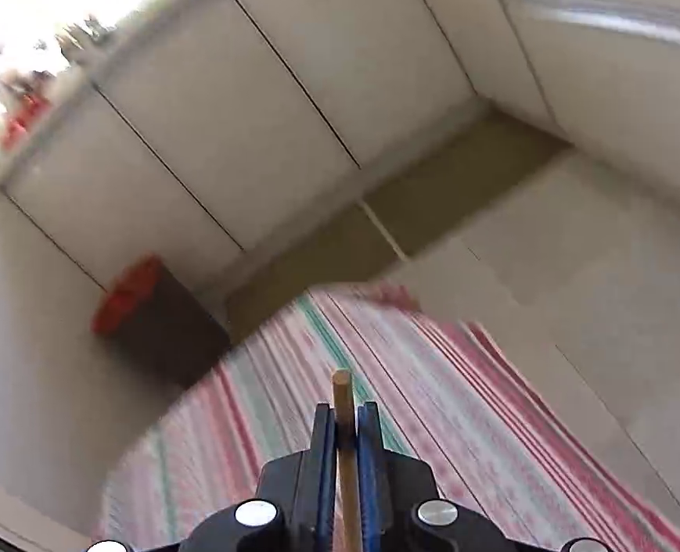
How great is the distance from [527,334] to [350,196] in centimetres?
74.9

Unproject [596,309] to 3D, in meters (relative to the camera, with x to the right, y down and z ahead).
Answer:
(0.429, 0.051, 0.727)

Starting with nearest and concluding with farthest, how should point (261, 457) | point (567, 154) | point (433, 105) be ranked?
point (261, 457) → point (567, 154) → point (433, 105)

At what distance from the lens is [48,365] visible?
3.020 feet

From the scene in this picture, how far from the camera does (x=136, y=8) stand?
4.741 feet

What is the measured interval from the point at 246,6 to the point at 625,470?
4.009 ft

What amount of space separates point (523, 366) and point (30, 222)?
128.3 cm

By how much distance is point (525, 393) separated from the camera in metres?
0.436

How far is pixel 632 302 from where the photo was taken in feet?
2.257

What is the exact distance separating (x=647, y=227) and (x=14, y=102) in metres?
1.931

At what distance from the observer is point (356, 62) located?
1179mm

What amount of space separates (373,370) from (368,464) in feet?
1.520

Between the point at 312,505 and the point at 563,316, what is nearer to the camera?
the point at 312,505

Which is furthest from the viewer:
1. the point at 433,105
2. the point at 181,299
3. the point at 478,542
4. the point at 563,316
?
the point at 433,105

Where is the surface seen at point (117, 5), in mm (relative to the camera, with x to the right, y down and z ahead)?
(-806, -993, 1422)

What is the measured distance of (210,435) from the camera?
0.625 metres

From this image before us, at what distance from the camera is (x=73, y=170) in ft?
3.725

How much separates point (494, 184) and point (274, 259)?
26.63 inches

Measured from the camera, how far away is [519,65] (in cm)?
92.8

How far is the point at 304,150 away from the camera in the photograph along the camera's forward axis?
1279 millimetres

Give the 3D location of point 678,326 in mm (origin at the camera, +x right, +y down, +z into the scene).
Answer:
(520, 71, 609)

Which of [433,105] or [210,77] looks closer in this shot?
[210,77]

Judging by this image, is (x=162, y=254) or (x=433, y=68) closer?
(x=433, y=68)
